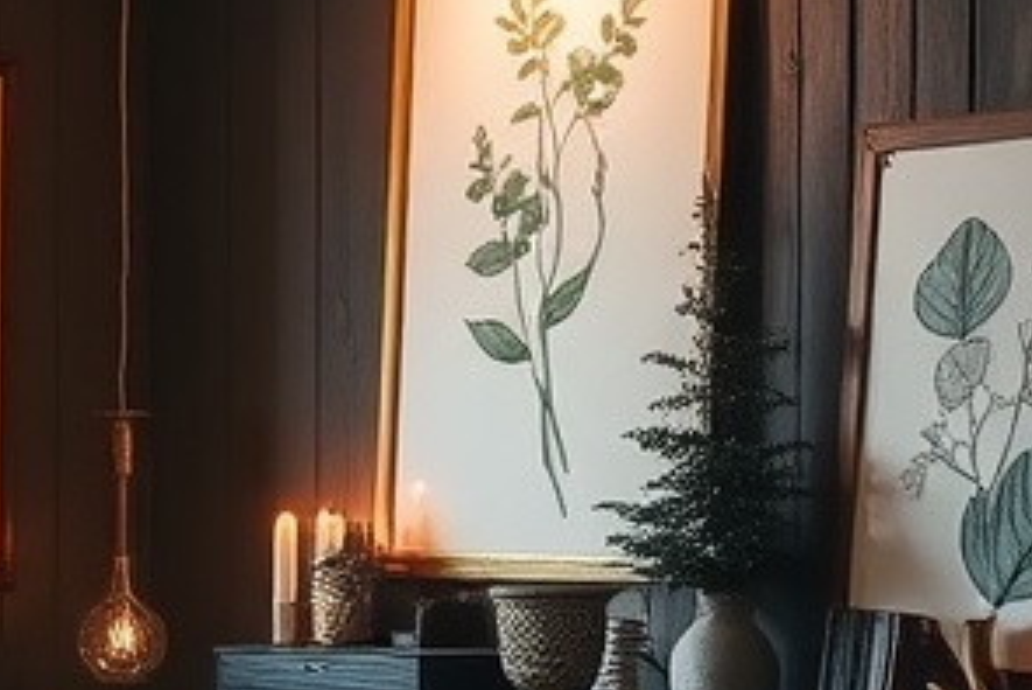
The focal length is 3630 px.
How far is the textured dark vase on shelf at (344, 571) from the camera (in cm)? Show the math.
Endpoints: (339, 515), (327, 648)
True size ≈ 21.2 cm
Size in pixels = √((339 - 327)² + (648 - 515)²) = 134 px
Depth = focal length × true size / size in pixels = 3630 × 21.2 / 134 = 574.3 cm
